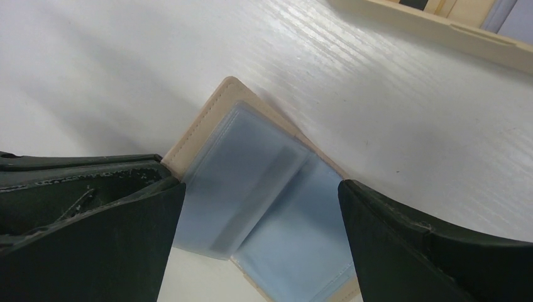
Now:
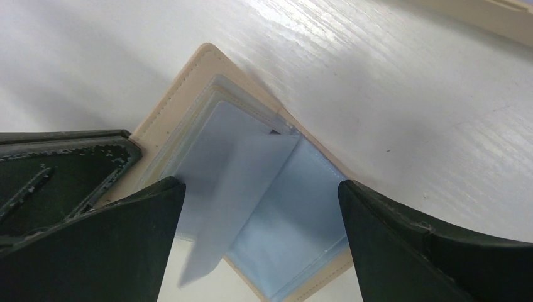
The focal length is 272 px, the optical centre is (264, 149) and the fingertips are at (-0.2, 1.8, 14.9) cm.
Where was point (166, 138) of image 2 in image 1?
[191, 162]
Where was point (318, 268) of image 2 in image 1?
[339, 286]
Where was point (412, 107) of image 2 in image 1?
[419, 130]
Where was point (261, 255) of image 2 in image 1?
[281, 270]
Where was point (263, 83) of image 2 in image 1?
[279, 110]
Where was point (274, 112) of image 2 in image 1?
[292, 136]
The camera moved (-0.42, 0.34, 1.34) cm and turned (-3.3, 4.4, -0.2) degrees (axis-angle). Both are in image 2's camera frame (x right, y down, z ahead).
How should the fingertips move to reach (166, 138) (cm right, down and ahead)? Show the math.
In image 1: (191, 162)
Lens distortion: small
Without the rotation = (191, 162) rotated by (3.3, -4.4, 0.2) degrees = (168, 146)
Shift in y = 146 − 138 = 8 px, too small to triangulate
Depth ≈ 13.1 cm
Right of the camera = (x − centre x) × depth ÷ focal length = (166 − 264) × 13.1 ÷ 272 = -4.7 cm
Down from the camera = (y − centre y) × depth ÷ focal length = (138 − 149) × 13.1 ÷ 272 = -0.5 cm
From the fingertips = (right, down, depth) − fingertips = (-4.7, -0.5, 13.1) − (-0.2, 1.8, 14.9) = (-4.5, -2.3, -1.8) cm
Would the fingertips close on that exact spot? no
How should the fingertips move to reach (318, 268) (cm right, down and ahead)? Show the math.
In image 1: (339, 286)
Lens distortion: too large to triangulate
Depth ≈ 17.1 cm
Right of the camera = (x − centre x) × depth ÷ focal length = (318 − 264) × 17.1 ÷ 272 = 3.4 cm
Down from the camera = (y − centre y) × depth ÷ focal length = (268 − 149) × 17.1 ÷ 272 = 7.5 cm
From the fingertips = (right, down, depth) − fingertips = (3.4, 7.5, 17.1) − (-0.2, 1.8, 14.9) = (3.6, 5.7, 2.2) cm
Would the fingertips close on that exact spot? no
